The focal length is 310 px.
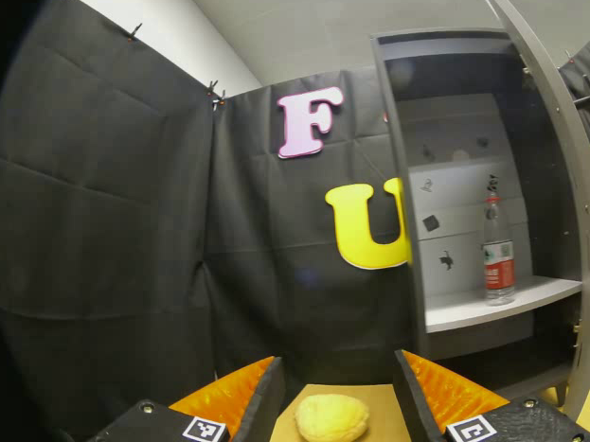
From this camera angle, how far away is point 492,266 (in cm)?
50.2

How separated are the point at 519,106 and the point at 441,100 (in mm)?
277

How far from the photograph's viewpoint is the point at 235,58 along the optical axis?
2.682 m

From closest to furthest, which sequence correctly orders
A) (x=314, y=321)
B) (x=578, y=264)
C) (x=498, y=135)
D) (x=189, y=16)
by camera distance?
1. (x=578, y=264)
2. (x=498, y=135)
3. (x=314, y=321)
4. (x=189, y=16)

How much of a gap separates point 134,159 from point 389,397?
132.8 cm

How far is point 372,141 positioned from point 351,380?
104.9 cm

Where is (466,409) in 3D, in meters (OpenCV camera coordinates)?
(0.065, 0.089, 0.084)

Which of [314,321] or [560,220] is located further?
[314,321]

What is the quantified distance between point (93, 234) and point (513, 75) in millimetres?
1371

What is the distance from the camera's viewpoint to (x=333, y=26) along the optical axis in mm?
2288

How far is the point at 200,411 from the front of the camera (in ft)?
0.326

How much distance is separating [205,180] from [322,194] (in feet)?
1.987

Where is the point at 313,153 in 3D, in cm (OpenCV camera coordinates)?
(7.2, -30.6, 118.2)

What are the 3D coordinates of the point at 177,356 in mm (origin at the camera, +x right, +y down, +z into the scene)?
(-461, 577, 973)

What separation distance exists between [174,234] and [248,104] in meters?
0.804

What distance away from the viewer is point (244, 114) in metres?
1.394

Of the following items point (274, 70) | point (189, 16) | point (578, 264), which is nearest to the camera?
point (578, 264)

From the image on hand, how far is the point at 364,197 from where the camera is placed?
1.044 metres

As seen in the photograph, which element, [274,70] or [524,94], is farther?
[274,70]

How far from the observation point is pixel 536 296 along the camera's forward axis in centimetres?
44.9

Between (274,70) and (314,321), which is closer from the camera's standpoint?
(314,321)

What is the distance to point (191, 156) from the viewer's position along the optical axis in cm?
134.4

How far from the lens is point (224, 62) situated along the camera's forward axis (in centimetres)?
244.2
